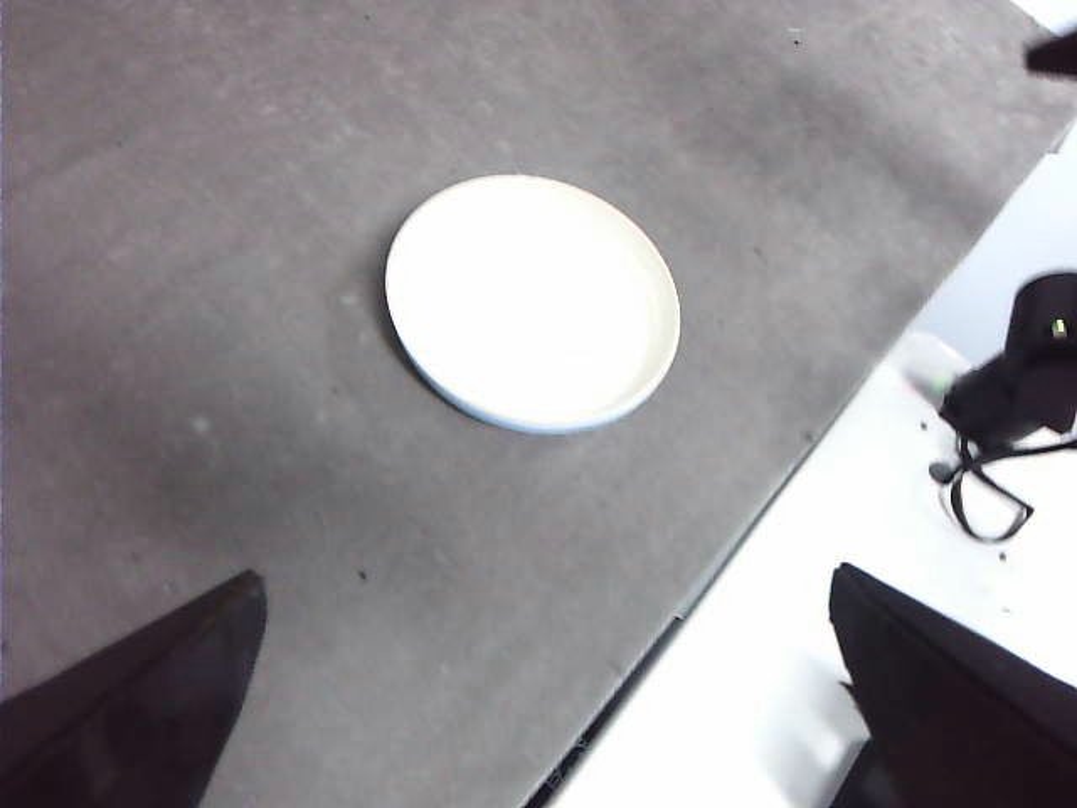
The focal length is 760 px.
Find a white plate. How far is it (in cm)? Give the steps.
Pixel: (535, 312)
Edges: (389, 303), (677, 303)
Apparent size = 677 − 389 = 288 px
Physical size ≈ 20.0 cm
Depth = focal length × physical size / apparent size = 760 × 20.0 / 288 = 52.8 cm
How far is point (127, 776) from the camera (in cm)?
8.9
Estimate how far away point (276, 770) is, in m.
0.399
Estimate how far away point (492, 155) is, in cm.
60.5
